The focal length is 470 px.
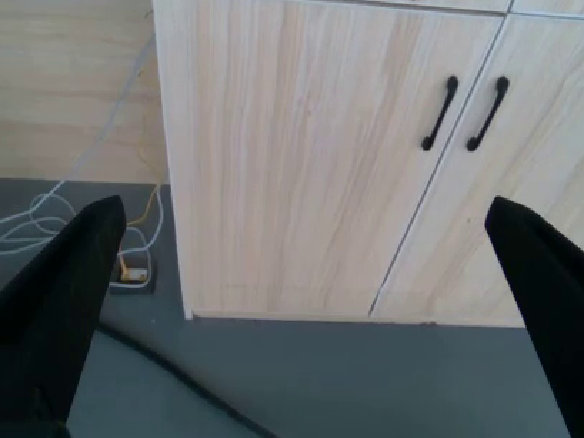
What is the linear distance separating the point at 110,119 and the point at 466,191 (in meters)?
0.918

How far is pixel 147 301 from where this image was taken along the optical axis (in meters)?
1.171

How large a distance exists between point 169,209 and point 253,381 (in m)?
0.567

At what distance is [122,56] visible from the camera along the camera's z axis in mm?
1121

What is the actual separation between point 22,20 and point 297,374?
1.020 meters

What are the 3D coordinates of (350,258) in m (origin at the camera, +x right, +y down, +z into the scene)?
(0.119, 0.083, 0.954)

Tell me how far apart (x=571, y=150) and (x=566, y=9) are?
0.828 ft

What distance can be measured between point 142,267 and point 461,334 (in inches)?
33.09

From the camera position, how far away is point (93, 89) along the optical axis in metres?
1.183

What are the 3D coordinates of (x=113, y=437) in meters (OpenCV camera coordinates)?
(-0.369, 0.454, 0.953)

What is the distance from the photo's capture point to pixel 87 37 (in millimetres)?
1083

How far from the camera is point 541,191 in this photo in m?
0.829

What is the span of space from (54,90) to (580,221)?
1.216m

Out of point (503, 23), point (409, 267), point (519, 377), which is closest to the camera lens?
point (503, 23)

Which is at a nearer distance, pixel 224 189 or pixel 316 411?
pixel 224 189

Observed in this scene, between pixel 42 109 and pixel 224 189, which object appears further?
pixel 42 109

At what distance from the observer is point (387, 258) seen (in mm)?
959

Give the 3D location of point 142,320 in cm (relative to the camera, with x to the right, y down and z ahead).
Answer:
(-36.5, 25.0, 113.7)

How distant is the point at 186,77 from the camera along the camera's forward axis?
63.7cm

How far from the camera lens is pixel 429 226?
2.913 ft

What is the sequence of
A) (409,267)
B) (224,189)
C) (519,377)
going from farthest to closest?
(519,377) > (409,267) > (224,189)

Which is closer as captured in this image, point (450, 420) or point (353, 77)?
point (353, 77)

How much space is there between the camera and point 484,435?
1037 millimetres
